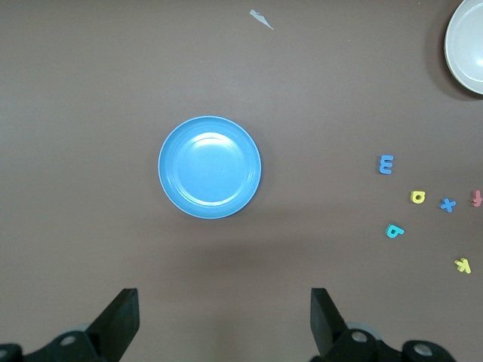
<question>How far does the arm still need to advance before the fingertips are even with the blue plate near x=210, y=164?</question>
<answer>Approximately 42 cm.</answer>
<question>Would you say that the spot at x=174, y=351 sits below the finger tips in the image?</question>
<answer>Yes.</answer>
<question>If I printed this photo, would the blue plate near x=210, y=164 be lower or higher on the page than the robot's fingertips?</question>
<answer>Higher.</answer>
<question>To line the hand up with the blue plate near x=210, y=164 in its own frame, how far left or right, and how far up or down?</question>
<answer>6 cm to the left; 7 cm up.</answer>
